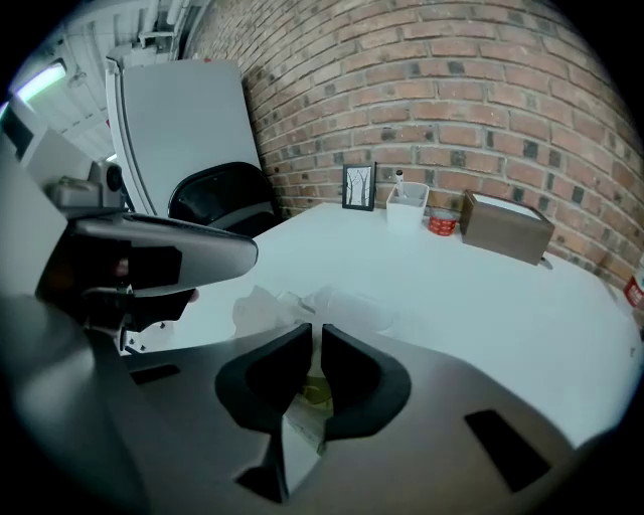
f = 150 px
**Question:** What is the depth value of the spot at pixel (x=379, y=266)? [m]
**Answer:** 0.259

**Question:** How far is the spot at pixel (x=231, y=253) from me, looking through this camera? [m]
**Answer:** 0.088

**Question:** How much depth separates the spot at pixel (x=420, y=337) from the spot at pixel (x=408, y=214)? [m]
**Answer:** 0.173

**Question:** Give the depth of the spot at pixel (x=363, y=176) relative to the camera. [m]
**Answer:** 0.437

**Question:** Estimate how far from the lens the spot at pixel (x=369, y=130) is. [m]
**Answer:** 0.360

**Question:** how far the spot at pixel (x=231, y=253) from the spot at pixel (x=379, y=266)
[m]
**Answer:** 0.237

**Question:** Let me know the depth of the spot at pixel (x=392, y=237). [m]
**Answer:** 0.324

